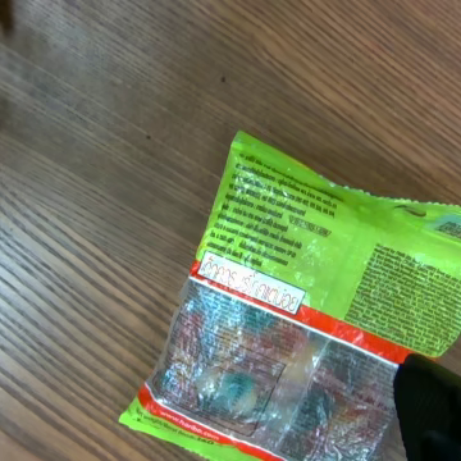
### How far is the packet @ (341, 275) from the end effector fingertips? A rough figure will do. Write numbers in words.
One hundred sixteen millimetres

